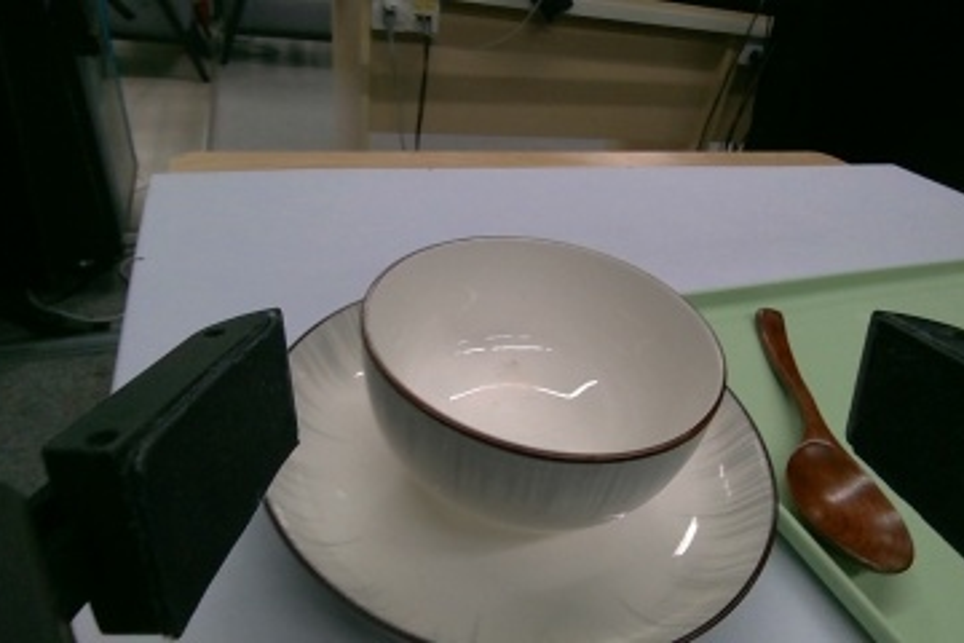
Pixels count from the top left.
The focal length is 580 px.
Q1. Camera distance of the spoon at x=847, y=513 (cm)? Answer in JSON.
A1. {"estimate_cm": 21.1}

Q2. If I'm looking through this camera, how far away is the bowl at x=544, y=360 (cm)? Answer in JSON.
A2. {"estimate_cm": 23.6}

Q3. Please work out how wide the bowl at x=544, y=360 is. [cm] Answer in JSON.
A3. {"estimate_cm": 10.6}

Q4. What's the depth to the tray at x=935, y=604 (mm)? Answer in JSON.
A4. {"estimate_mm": 204}

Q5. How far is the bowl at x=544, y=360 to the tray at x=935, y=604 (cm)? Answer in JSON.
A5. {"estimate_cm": 16.4}

